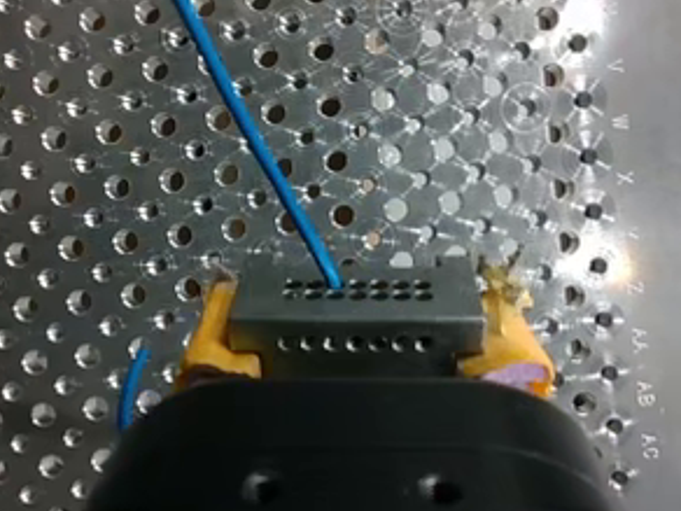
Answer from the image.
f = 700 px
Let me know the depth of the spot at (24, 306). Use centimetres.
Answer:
Its depth is about 27.7 cm.
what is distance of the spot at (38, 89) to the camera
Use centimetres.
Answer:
26.5 cm from the camera.
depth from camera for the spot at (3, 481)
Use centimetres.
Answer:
It's 28.3 cm away.
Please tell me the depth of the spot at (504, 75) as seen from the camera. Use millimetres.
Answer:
Its depth is about 266 mm.
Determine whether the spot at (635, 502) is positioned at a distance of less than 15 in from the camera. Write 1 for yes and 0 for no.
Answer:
1
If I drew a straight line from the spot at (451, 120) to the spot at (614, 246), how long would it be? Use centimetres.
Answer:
~8.0 cm
